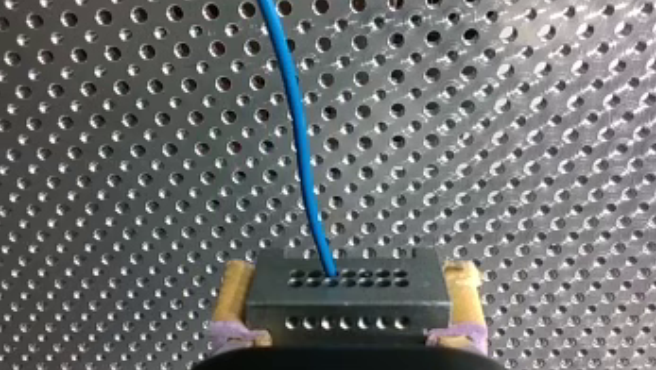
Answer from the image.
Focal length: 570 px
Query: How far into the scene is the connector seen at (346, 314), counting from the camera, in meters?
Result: about 0.109 m
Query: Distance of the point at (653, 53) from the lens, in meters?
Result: about 0.305 m
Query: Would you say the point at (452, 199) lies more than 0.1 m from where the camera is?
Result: yes
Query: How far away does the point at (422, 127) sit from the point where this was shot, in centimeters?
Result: about 33.4 cm
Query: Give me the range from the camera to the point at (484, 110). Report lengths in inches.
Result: about 12.8 in
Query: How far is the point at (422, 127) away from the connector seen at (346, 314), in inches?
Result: about 9.4 in
